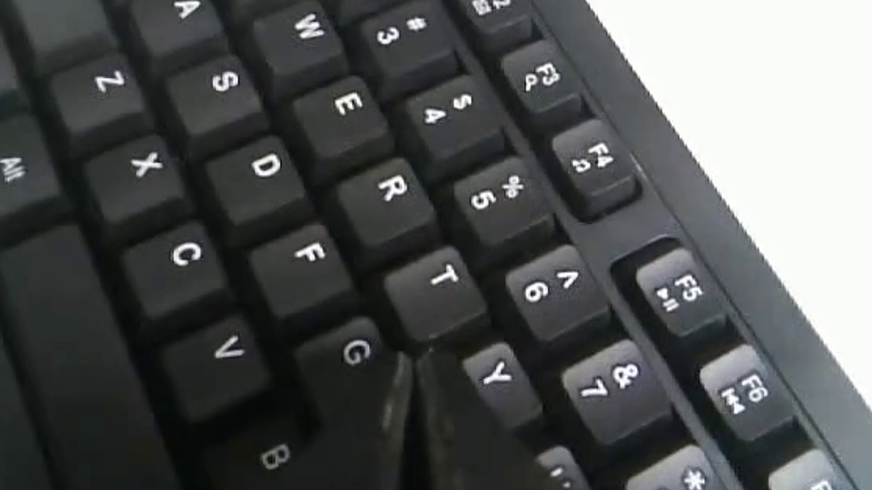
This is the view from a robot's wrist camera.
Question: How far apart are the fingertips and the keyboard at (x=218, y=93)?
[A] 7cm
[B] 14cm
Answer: [A] 7cm

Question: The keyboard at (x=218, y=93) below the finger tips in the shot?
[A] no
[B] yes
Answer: [A] no

